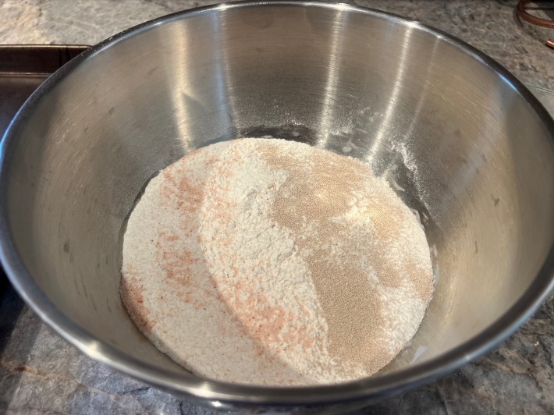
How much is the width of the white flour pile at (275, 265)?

0.165 m.

